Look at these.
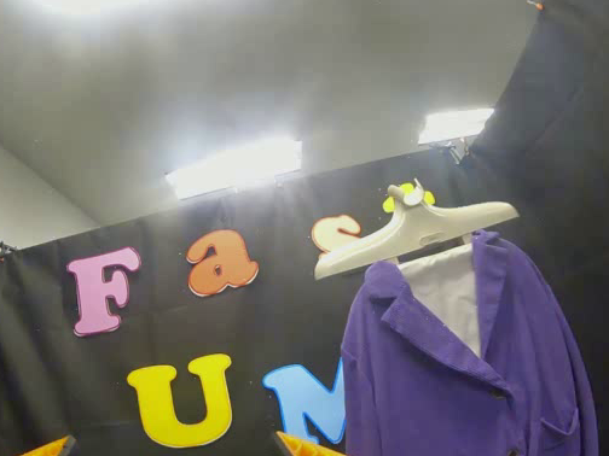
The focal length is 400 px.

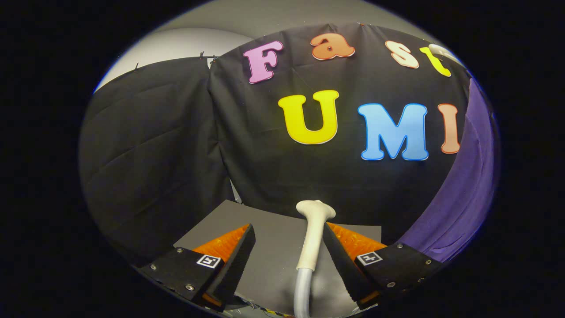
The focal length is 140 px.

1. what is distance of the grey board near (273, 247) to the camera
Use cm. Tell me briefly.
Close to 28 cm.
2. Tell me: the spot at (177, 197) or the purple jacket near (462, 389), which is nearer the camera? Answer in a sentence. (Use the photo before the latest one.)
The purple jacket near (462, 389) is the nearer one.
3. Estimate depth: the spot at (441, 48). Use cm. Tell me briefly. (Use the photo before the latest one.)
Roughly 242 cm from the viewpoint.
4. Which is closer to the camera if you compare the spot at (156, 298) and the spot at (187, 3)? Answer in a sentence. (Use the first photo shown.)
That's the spot at (156, 298).
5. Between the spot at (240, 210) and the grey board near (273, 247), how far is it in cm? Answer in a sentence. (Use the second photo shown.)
It comes to 19 cm.
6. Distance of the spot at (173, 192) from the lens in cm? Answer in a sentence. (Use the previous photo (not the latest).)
That's 304 cm.
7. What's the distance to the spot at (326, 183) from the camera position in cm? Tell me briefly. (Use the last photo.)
76 cm or so.
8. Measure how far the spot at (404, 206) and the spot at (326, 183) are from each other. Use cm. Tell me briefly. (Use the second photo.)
Straight line: 51 cm.
